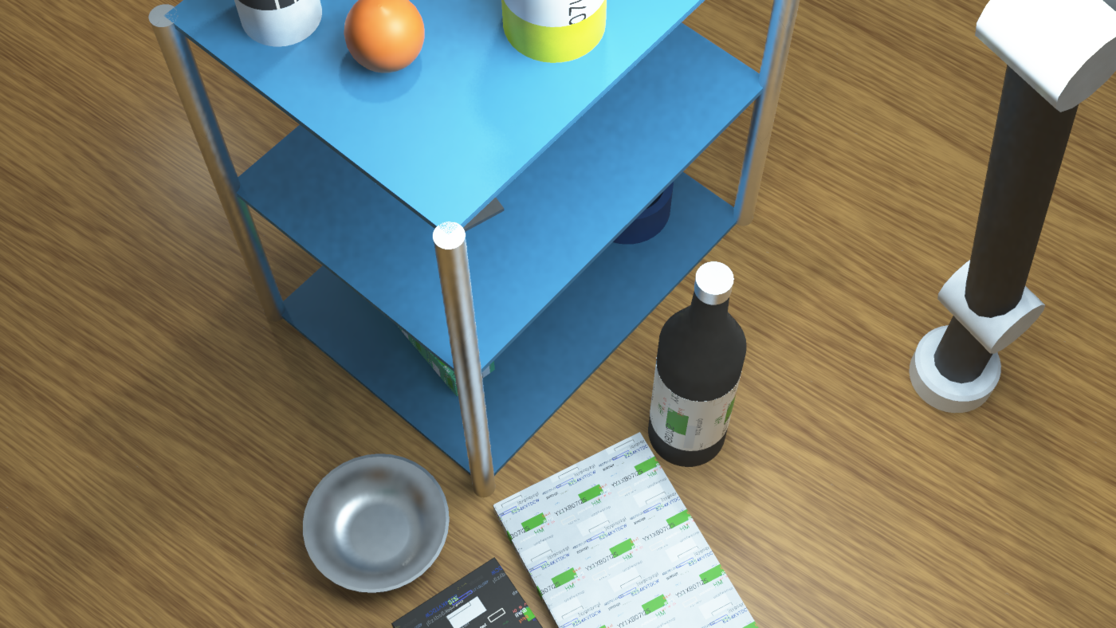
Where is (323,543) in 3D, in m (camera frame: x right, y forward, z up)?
(-0.218, 1.328, -0.214)

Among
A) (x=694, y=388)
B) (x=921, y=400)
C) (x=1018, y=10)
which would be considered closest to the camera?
(x=1018, y=10)

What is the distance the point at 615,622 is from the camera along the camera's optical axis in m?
1.288

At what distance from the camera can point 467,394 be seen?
1.163 m

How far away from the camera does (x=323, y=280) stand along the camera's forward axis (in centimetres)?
147.3

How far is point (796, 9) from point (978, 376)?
416mm

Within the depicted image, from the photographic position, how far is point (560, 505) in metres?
1.342

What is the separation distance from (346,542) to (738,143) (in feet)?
1.982

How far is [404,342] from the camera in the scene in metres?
1.438

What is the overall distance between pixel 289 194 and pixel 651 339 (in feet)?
1.326

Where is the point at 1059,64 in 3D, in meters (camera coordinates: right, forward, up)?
(0.292, 0.832, 0.145)

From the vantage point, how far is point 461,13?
1.056 metres

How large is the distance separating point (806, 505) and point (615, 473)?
0.604 feet

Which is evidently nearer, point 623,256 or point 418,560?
point 418,560

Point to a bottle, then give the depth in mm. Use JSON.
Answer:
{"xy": [697, 373], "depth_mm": 1209}

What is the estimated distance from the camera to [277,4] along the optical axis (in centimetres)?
100.3

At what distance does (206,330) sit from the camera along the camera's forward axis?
1453mm

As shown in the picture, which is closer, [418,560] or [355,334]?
[418,560]
